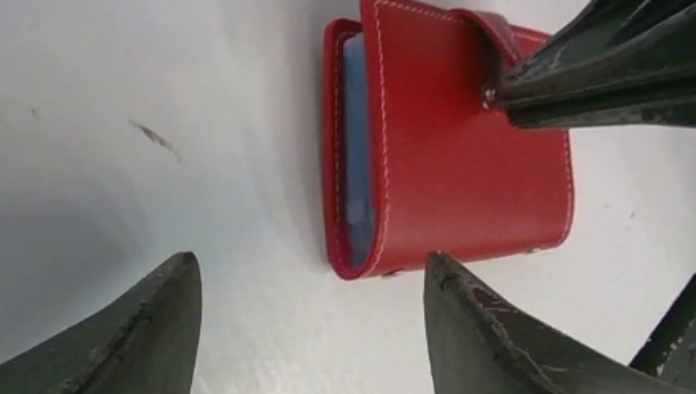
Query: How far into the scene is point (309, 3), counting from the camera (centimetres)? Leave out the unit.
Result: 19.8
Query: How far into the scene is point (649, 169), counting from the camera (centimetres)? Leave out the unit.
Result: 34.8
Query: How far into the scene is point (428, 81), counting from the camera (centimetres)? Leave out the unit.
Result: 19.7
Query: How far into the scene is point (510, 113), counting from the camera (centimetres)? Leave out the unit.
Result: 19.9
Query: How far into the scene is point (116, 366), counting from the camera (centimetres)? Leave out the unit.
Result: 8.7
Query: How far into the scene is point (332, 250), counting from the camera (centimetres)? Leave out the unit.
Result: 19.2
